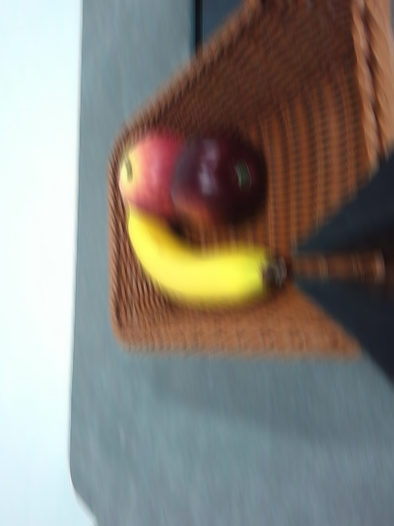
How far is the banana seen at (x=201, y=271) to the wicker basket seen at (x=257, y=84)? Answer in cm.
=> 13 centimetres
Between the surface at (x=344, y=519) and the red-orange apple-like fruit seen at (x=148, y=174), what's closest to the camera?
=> the surface at (x=344, y=519)
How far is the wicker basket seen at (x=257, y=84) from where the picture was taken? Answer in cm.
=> 28 centimetres
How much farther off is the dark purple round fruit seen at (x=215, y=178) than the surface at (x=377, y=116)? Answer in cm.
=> 10 centimetres
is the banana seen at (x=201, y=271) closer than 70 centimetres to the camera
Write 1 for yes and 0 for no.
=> 1
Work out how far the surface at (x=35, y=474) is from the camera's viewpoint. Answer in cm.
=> 65 centimetres
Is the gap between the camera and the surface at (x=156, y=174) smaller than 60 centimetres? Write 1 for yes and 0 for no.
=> 1
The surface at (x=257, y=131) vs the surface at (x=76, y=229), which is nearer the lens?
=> the surface at (x=257, y=131)
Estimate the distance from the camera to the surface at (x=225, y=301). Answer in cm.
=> 27 centimetres
